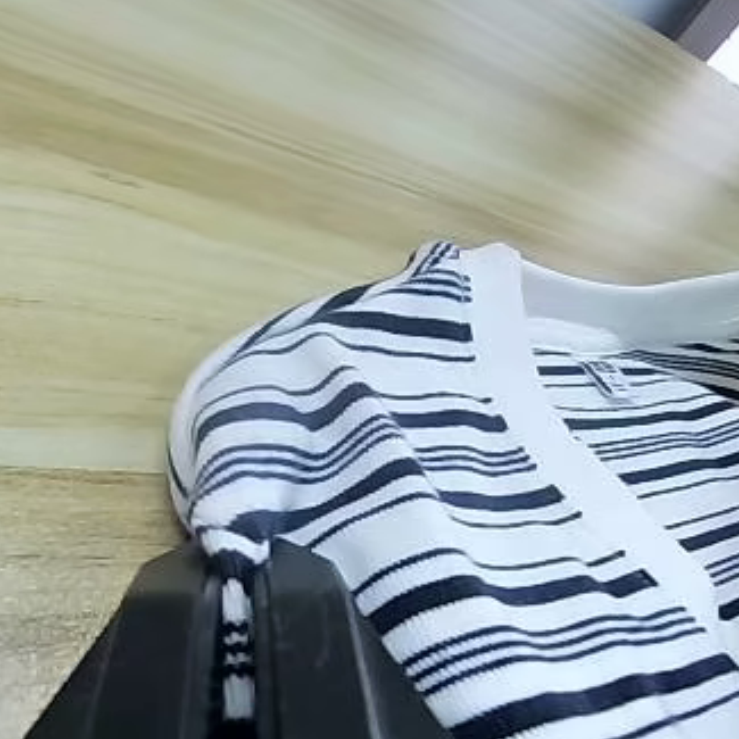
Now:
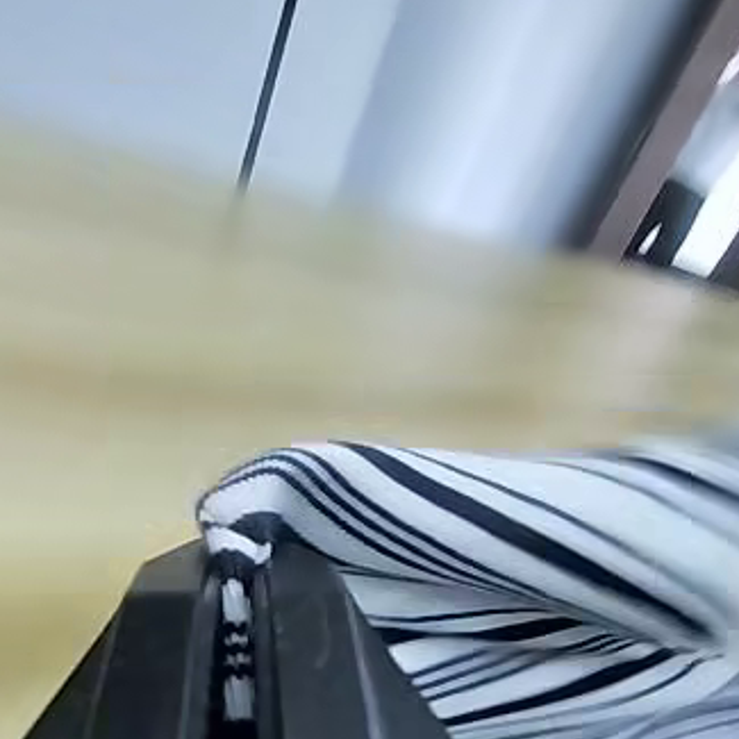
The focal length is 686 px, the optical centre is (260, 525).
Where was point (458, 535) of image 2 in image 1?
moved
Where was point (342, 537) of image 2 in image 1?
moved
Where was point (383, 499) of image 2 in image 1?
moved
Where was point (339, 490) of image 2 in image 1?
moved
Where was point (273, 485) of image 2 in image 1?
moved
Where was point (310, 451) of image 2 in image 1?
moved
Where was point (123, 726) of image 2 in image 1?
on the gripper
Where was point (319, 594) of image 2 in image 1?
on the gripper
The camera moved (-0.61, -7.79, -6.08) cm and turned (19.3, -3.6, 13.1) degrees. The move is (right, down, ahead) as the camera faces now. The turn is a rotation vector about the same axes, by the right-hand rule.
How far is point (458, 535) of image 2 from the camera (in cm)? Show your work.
Same point in image 1: it moved, so can't triangulate
Depth ≈ 9.6 cm
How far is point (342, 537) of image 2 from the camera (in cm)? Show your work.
Same point in image 1: it moved, so can't triangulate
Depth ≈ 9.4 cm
